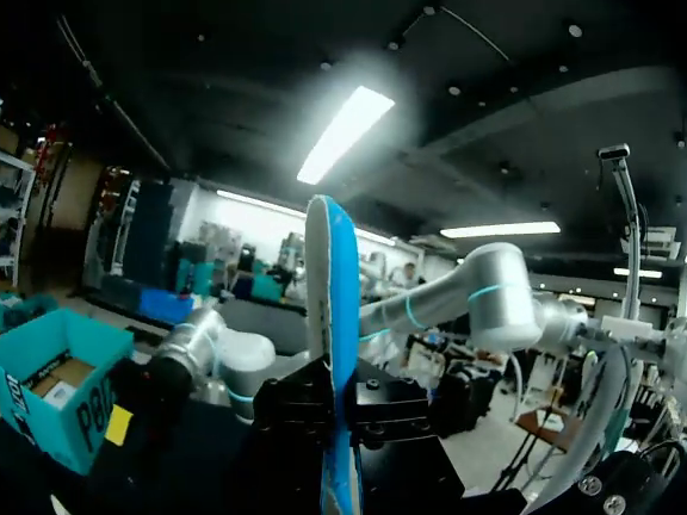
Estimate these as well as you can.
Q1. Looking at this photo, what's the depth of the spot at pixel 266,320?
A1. 1.9 m

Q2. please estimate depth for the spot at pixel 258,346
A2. 0.4 m

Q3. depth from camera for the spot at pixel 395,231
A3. 4.8 m

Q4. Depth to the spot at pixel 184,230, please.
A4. 4.1 m

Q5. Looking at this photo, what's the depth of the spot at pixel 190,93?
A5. 2.2 m

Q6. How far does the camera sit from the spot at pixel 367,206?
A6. 4.7 m

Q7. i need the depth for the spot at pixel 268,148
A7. 3.4 m

